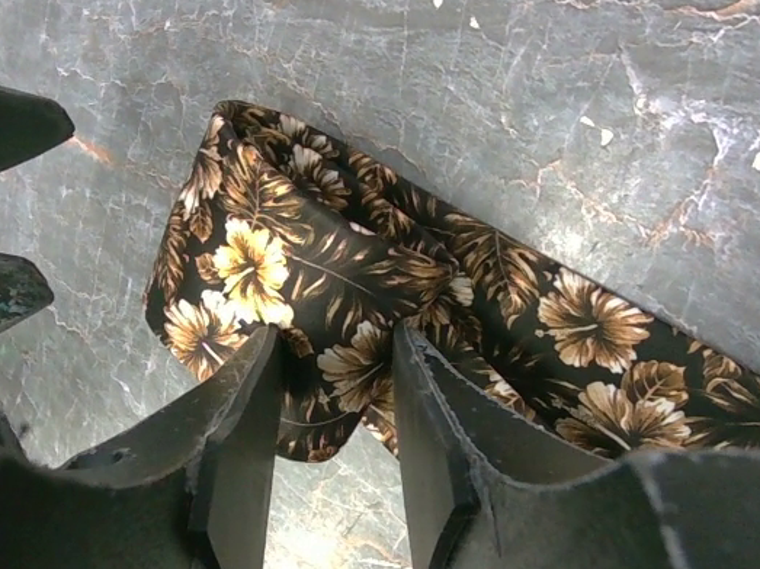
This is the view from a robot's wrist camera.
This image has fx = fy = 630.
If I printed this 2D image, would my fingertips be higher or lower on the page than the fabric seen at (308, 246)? lower
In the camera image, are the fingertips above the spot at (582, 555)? yes
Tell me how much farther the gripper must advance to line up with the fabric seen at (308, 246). around 1.2 cm
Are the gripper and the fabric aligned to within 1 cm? no
